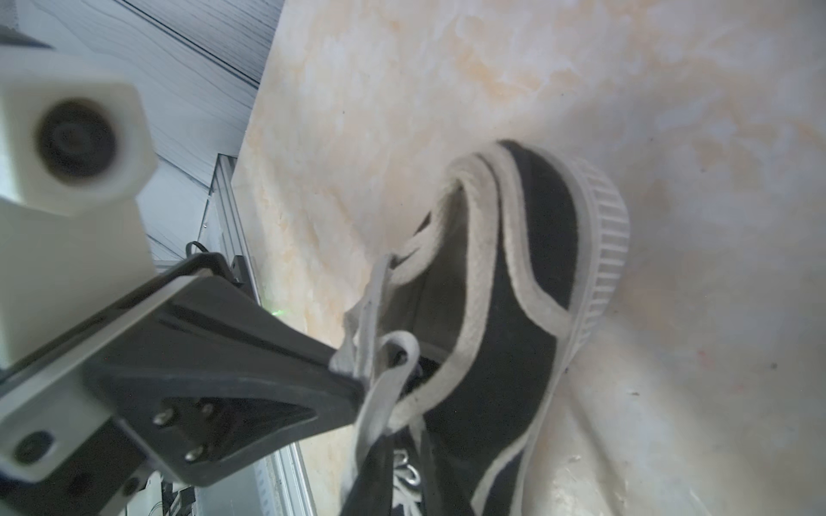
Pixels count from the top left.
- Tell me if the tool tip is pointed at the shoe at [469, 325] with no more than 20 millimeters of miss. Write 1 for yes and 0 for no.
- 0
